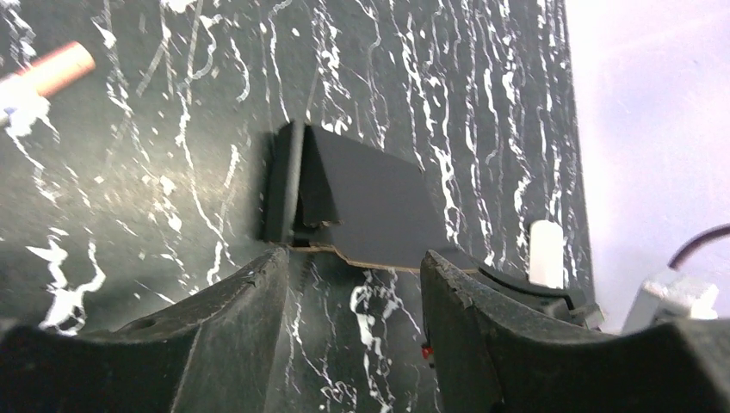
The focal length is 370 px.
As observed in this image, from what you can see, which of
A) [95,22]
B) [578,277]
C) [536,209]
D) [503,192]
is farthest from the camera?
[578,277]

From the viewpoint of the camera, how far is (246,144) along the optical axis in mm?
243

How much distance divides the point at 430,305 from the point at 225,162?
16.3cm

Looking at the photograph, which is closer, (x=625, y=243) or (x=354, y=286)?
(x=354, y=286)

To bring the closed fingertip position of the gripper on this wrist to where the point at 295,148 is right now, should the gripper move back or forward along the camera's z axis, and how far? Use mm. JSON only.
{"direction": "forward", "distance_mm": 89}

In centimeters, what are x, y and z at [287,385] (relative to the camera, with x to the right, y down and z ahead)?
(-4.8, 12.0, 25.2)

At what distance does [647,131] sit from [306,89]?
1.972 ft

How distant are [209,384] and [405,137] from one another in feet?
0.984

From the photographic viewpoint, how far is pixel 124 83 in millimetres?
199

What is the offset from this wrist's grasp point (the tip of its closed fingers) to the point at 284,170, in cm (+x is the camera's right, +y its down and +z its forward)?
(-4.5, -4.3, 8.9)

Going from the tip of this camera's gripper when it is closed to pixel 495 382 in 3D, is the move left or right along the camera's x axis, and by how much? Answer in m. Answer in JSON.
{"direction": "right", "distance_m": 0.028}

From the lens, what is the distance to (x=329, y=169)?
22.8 cm

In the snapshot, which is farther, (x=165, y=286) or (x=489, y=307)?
(x=165, y=286)

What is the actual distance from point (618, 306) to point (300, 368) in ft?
2.097

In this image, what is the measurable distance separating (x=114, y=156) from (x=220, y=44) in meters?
0.096

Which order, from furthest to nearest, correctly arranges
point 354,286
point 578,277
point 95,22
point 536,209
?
point 578,277, point 536,209, point 354,286, point 95,22

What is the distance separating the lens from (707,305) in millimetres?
175

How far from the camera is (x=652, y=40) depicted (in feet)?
1.915

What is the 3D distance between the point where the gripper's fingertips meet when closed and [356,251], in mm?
61

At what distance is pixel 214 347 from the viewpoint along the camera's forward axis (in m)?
0.075

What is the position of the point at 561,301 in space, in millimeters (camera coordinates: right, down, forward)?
(123, 55, 223)

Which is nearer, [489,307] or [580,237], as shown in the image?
[489,307]

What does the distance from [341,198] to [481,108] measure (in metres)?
0.289

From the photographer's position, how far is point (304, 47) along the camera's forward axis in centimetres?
27.7

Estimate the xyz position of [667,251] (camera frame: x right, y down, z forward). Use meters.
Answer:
(0.498, 0.067, 0.591)

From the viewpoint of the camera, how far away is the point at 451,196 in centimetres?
38.8

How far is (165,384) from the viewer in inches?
2.22
